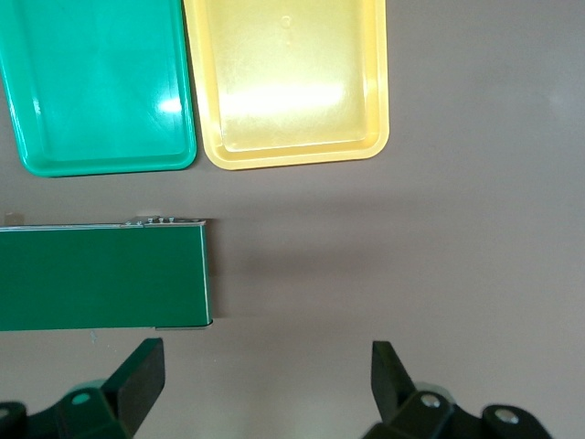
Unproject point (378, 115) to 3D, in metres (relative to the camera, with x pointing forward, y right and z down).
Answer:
(0.503, 0.120, -0.150)

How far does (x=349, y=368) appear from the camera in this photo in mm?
613

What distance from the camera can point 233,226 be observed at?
0.554 m

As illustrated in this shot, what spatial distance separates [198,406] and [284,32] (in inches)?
24.72

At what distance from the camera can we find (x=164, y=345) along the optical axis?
595 millimetres

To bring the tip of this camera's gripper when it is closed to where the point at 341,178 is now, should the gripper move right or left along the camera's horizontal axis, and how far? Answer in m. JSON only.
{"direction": "right", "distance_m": 0.082}

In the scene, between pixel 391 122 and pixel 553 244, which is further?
pixel 553 244

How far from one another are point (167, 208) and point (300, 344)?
31.2cm

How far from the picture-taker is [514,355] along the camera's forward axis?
616mm

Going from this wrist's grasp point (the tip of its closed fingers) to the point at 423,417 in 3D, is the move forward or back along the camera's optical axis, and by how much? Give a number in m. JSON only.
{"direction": "back", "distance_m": 0.067}

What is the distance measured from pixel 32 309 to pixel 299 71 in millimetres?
510

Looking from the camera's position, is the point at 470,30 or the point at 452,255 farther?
the point at 452,255

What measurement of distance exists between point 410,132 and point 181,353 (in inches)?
20.40

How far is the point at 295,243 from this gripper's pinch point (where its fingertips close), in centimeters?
39.9

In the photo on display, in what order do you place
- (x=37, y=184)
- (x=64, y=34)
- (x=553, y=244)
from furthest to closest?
(x=553, y=244) → (x=37, y=184) → (x=64, y=34)

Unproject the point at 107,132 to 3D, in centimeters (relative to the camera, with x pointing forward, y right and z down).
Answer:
(51.8, -27.6, -13.1)

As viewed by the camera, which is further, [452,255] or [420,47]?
[452,255]

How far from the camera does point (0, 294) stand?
0.494 meters

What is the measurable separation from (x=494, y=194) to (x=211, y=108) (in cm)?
45.1

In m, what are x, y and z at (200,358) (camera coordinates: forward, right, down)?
(0.602, -0.161, 0.234)

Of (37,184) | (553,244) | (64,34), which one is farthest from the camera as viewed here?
(553,244)

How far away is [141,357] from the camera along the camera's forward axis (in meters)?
0.130

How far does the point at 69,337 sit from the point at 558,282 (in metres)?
0.826

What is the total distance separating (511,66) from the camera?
51.2 centimetres

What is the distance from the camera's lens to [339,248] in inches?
22.26

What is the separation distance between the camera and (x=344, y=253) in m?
0.567

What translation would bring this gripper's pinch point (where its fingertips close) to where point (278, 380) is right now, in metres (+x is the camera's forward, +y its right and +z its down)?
(0.452, -0.018, 0.220)
